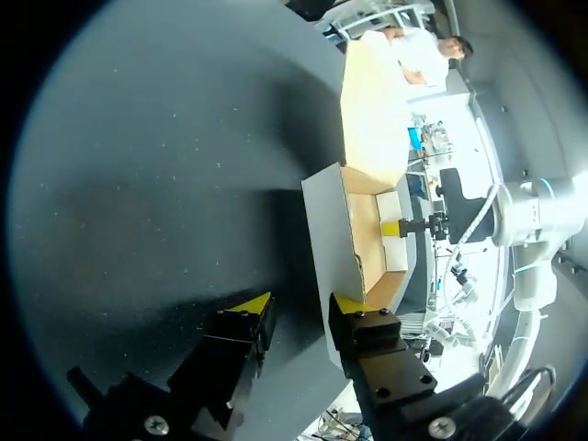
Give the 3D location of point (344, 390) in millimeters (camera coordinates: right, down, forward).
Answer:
(59, 229, 196)

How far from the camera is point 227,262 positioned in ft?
0.352

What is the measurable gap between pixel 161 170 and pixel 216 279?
69 mm

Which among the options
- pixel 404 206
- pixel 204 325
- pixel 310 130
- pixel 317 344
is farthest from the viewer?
pixel 404 206

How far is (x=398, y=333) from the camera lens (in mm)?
67

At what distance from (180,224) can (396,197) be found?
0.311 m

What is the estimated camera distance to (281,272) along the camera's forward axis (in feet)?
0.454

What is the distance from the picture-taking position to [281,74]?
16.4 centimetres

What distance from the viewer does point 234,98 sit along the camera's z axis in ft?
0.389

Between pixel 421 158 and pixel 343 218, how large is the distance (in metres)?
4.368

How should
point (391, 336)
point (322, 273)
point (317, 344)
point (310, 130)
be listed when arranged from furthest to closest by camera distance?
point (310, 130), point (317, 344), point (322, 273), point (391, 336)

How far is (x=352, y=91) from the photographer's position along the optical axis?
4.35 inches

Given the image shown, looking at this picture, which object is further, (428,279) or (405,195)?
(428,279)

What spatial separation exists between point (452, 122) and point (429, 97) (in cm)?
89.6

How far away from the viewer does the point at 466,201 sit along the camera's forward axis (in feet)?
0.664

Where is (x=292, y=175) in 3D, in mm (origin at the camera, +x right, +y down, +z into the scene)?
(-9, -43, 159)

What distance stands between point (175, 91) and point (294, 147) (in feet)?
0.373

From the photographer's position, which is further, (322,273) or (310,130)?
(310,130)

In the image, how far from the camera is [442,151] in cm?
339.4

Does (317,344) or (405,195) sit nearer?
(317,344)

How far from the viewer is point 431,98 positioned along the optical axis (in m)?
2.819

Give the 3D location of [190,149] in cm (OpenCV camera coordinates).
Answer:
(-6.7, -4.6, 9.4)

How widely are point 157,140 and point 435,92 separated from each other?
4.739 m
